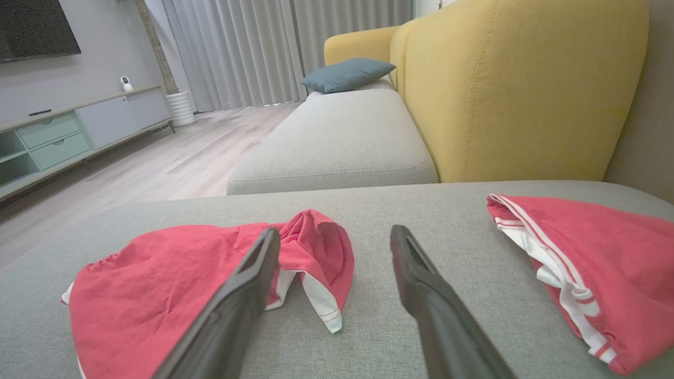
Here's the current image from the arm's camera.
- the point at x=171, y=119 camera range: 3012 millimeters
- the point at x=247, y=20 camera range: 3476 millimeters
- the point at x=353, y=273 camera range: 298 millimeters
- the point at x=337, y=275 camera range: 266 millimeters
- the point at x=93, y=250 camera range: 421 millimeters
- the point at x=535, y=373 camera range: 193 millimeters
